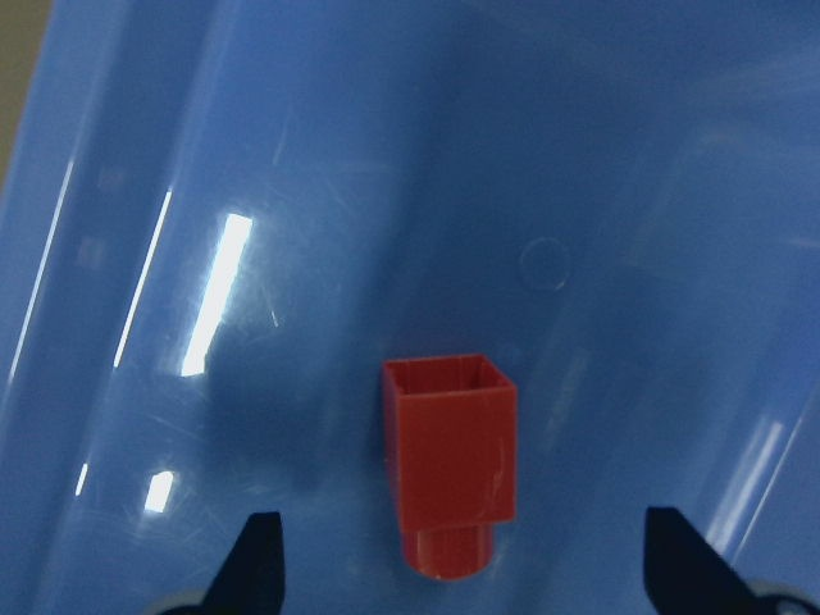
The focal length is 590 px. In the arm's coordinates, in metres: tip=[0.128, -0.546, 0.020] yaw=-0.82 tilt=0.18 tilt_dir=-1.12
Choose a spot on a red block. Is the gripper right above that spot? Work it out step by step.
Red block: pixel (452, 455)
Spot straight below the gripper: (459, 522)
Gap right in the picture ~ -0.003 m
Gap up in the picture ~ 0.022 m
Picture right, in the arm's axes = (cos(yaw), sin(yaw)) = (cos(-0.82), sin(-0.82)) = (0.682, -0.731)
Picture up, in the arm's axes = (-sin(yaw), cos(yaw)) = (0.731, 0.682)
Move = gap right * picture right + gap up * picture up = -0.003 * (0.682, -0.731) + 0.022 * (0.731, 0.682) = (0.014, 0.017) m
New position = tip + move = (0.128, -0.546) + (0.014, 0.017) = (0.142, -0.529) m
Distance to move = sqrt(0.014**2 + 0.017**2) = 0.022 m
Lined up (within 0.02 m)? 0.022 >= 0.02, so no
